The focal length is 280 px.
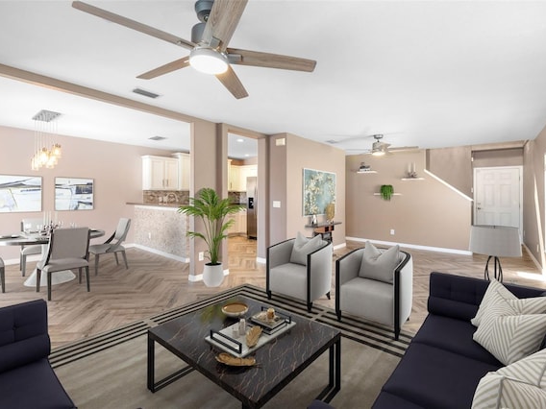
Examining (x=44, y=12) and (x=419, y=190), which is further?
(x=419, y=190)

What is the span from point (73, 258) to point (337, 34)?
4.25m

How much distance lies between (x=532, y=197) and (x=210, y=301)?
6.54 metres

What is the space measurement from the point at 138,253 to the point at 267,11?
568cm

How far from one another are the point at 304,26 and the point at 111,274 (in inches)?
180

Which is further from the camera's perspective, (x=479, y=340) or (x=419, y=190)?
(x=419, y=190)

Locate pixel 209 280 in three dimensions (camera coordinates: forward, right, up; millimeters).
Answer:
(4000, -909, -1086)

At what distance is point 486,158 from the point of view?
700 centimetres

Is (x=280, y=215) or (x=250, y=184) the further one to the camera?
(x=250, y=184)

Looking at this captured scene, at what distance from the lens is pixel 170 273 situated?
4.79m

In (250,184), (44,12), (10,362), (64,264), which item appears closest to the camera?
(10,362)

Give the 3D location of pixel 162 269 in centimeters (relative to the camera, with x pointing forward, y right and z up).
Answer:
(500, -196, -115)

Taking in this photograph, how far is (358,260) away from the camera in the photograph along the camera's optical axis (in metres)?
3.30

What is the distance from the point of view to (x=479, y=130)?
4956 millimetres

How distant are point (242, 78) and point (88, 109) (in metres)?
2.80

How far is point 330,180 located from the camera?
263 inches

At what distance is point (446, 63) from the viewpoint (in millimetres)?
2552

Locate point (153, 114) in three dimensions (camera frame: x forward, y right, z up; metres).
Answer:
(4.21, -1.79, 1.35)

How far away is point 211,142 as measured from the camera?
15.0ft

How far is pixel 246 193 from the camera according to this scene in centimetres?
896

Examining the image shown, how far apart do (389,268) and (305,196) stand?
307 cm

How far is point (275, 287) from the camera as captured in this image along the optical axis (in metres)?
3.61

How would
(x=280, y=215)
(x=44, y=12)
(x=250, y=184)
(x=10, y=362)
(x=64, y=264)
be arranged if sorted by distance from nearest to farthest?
(x=10, y=362) → (x=44, y=12) → (x=64, y=264) → (x=280, y=215) → (x=250, y=184)
